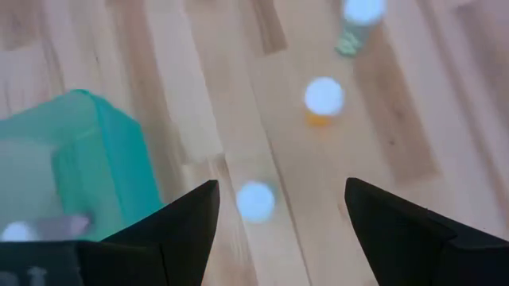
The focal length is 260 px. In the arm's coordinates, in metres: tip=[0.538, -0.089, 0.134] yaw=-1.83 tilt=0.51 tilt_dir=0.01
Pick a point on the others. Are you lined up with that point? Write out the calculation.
Others: at (324, 94)
Going straight down, the gripper lands at: (290, 185)
Error right in the image ≈ 0.027 m
Error up in the image ≈ 0.063 m
Image right, in the arm's axes = (cos(yaw), sin(yaw)) = (cos(-1.83), sin(-1.83)) = (-0.256, -0.967)
Image up, in the arm's axes = (-sin(yaw), cos(yaw)) = (0.967, -0.256)
Move = error right × image right + error up × image up = 0.027 × (-0.256, -0.967) + 0.063 × (0.967, -0.256) = (0.054, -0.042) m
New position = tip + move = (0.538, -0.089) + (0.054, -0.042) = (0.592, -0.131) m
Distance to move = √(0.054² + (-0.042)²) = 0.068 m
Lined up (within 0.02 m)? 0.068 ≥ 0.02, so no
